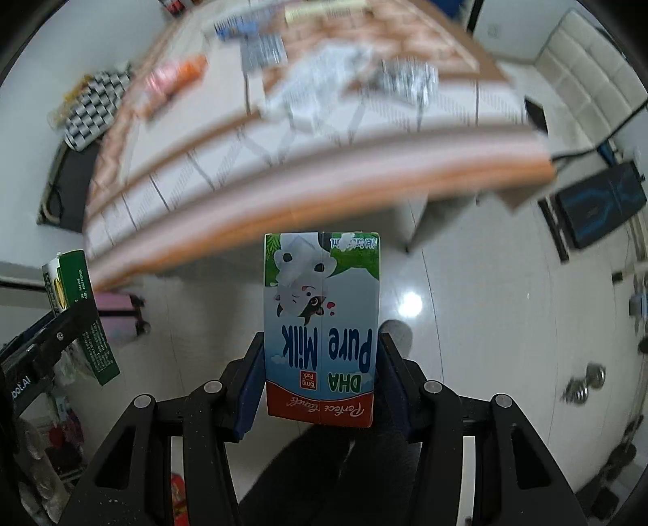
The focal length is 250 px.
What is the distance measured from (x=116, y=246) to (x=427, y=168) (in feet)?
1.198

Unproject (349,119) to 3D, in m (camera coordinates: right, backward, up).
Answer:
(0.024, -0.193, 0.140)

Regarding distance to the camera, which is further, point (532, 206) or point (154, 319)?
point (154, 319)

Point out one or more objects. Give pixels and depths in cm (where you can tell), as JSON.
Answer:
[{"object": "dark blue-patterned case", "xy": [600, 202]}, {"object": "glossy white tiled floor", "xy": [466, 304], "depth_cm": 78.8}]

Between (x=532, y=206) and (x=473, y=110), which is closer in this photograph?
(x=473, y=110)

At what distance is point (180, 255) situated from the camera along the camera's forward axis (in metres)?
0.219

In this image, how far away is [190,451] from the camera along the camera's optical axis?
0.142ft

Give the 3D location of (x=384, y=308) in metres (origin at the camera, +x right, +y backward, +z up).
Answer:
(0.215, -0.847, -0.117)

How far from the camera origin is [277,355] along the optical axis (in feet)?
0.331

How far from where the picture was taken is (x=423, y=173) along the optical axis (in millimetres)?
176

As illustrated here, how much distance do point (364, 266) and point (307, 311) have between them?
0.028m

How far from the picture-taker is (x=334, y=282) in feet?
0.318

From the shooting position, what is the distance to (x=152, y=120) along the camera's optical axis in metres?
0.262

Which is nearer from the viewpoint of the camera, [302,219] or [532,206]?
[302,219]

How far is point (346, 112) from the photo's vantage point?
194 millimetres

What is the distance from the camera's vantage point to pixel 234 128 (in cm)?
21.8

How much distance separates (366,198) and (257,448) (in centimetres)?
110.7

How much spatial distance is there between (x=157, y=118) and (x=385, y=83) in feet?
1.064
